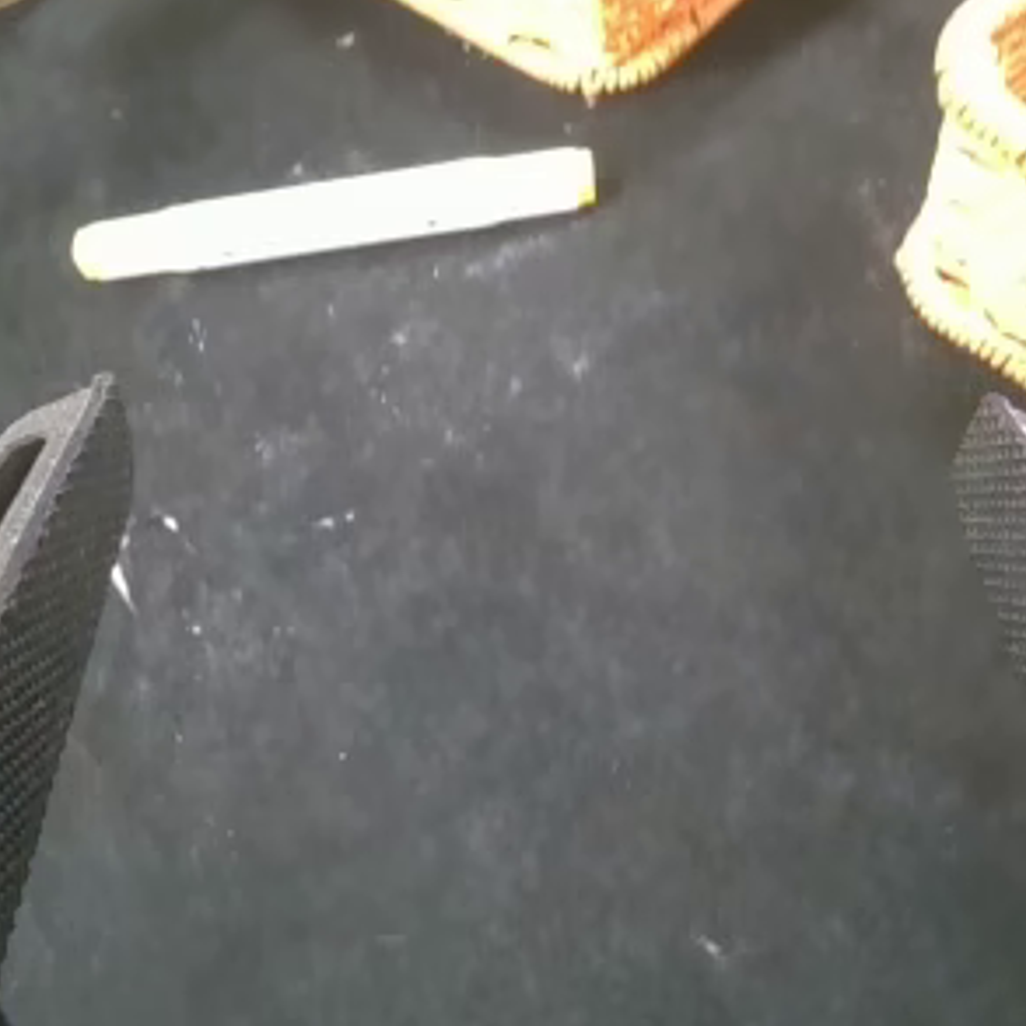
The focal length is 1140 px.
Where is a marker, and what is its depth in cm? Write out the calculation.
Position in the image: (334, 211)
Opposite edges: (71, 254), (597, 176)
Size in the image = √((597 − 71)² + (254 − 176)²) = 532 px
Real size ≈ 15.6 cm
Depth = focal length × real size / size in the image = 1140 × 15.6 / 532 = 33.4 cm
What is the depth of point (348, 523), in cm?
28.6
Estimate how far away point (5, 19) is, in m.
0.420
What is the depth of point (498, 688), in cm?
25.8
